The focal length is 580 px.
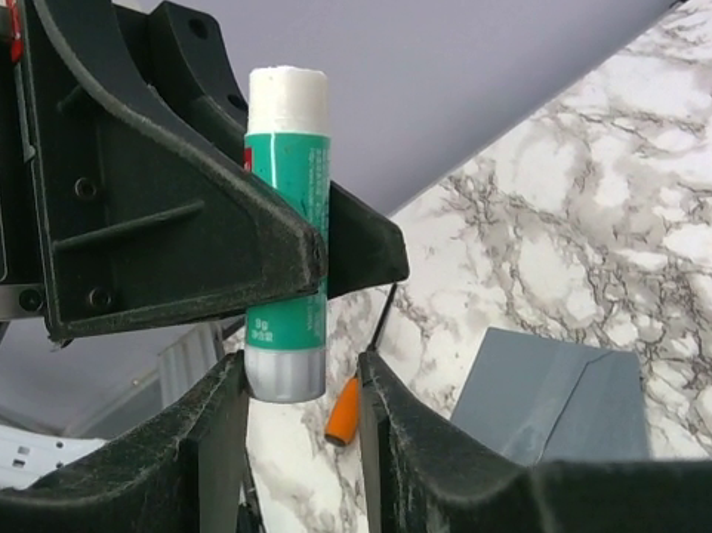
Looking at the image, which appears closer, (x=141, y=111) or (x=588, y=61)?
(x=141, y=111)

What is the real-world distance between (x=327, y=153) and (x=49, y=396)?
78.2 cm

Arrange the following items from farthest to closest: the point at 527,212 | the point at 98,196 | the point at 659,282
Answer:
1. the point at 527,212
2. the point at 659,282
3. the point at 98,196

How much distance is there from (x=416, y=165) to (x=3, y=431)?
526mm

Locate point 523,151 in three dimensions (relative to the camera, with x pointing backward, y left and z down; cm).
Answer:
(-65.6, -18.4, -12.6)

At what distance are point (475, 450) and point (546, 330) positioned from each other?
1.475 feet

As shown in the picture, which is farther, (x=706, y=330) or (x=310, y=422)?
(x=310, y=422)

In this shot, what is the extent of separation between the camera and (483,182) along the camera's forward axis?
2.166 ft

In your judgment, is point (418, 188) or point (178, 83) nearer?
point (178, 83)

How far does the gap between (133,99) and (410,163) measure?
608 millimetres

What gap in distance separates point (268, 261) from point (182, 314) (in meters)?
0.028

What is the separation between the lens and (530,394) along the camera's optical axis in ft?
1.574

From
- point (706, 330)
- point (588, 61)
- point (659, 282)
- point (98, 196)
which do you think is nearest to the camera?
point (98, 196)

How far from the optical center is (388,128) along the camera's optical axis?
69.1 cm

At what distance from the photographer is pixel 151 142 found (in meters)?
0.140

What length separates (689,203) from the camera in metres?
0.512

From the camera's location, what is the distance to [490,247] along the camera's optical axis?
596 mm

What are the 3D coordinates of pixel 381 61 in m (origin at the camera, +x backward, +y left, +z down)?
(-0.641, -0.027, -0.223)

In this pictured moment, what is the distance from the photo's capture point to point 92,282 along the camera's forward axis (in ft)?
0.493

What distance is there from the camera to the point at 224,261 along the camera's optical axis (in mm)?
126

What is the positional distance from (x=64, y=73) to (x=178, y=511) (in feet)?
0.419

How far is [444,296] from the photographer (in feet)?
1.934

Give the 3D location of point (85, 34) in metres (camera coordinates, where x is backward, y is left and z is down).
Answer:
(-0.146, 0.069, -0.059)
